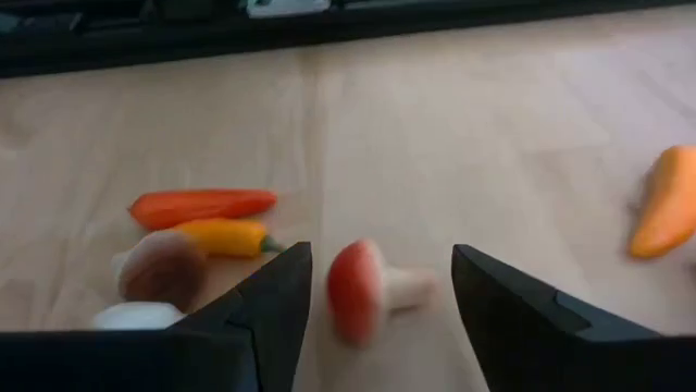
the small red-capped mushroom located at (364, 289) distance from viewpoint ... 0.098 m
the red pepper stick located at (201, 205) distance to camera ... 0.130 m
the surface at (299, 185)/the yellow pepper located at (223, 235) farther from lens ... the surface at (299, 185)
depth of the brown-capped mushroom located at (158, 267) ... 0.104 m
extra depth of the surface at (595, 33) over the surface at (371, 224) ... 0.081 m
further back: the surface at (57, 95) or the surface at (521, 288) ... the surface at (57, 95)
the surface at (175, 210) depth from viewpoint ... 0.127 m
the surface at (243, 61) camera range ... 0.213 m
